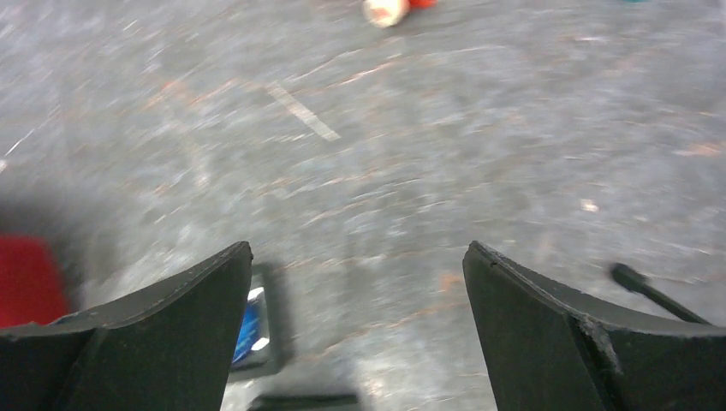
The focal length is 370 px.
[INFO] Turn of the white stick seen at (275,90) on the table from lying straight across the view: 41 deg
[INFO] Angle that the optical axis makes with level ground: 76 deg
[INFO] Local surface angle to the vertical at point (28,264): 1 deg
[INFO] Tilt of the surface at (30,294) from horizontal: 85 deg
